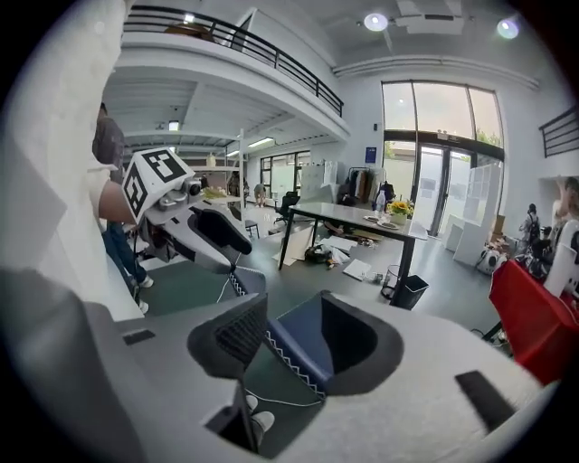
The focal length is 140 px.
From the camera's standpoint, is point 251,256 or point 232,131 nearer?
point 251,256

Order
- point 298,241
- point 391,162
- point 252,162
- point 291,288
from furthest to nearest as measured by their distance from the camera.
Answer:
point 252,162, point 391,162, point 298,241, point 291,288

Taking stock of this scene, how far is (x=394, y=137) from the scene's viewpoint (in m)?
2.90

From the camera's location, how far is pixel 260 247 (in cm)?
208.8

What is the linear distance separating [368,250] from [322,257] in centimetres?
96.6

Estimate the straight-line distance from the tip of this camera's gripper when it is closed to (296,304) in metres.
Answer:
1.18

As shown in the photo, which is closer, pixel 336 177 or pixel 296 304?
pixel 296 304

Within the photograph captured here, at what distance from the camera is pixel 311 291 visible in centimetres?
125.4

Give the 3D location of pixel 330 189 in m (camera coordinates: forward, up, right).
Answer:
(3.865, 1.121, 1.178)

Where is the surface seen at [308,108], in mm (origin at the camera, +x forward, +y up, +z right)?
(2278, 2438, 375)

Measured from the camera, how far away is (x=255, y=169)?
6627 mm

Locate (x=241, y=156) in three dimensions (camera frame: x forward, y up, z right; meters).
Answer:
(1.726, 0.987, -0.693)

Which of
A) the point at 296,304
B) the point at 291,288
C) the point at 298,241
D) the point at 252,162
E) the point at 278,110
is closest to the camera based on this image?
the point at 296,304

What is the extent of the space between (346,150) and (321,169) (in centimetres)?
99.6

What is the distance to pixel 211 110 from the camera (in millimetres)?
2234

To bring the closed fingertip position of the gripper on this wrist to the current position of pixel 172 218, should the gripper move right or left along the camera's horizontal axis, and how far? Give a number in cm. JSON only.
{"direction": "left", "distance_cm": 14.5}

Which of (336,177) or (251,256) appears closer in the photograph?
(251,256)

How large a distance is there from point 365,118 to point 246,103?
3.34 metres

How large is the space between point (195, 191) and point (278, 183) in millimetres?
6501

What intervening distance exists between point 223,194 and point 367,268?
2275 mm

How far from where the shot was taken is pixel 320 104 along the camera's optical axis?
2.36 metres

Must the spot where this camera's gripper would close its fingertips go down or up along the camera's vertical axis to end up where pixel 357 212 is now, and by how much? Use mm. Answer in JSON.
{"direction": "up", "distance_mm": 189}

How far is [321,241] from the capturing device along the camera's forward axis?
2.35 meters

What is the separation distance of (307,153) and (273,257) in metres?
4.72

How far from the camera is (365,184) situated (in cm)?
333.8

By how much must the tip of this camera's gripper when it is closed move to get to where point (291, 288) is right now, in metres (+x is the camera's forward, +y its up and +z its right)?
(1.182, -0.559, 0.017)

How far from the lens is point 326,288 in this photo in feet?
4.26
